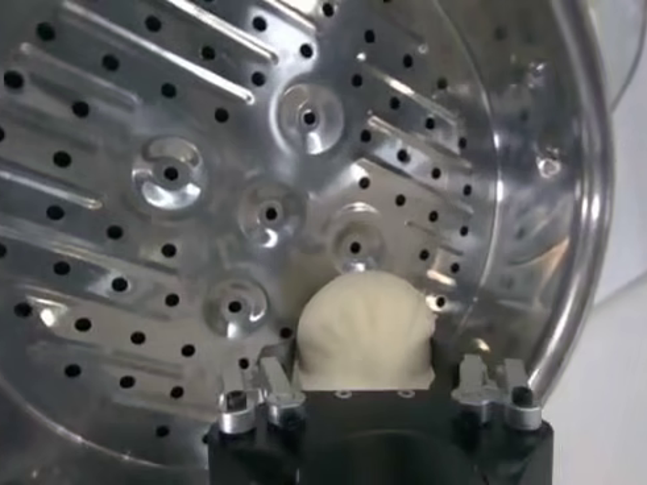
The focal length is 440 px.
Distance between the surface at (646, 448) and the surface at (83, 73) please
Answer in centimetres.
47.6 centimetres
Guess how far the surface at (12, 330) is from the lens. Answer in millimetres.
218 millimetres
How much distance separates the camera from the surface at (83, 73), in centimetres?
18.6 centimetres
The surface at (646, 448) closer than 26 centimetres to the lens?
No
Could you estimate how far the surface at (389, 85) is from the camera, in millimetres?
224 millimetres
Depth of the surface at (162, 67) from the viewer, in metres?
0.205 metres
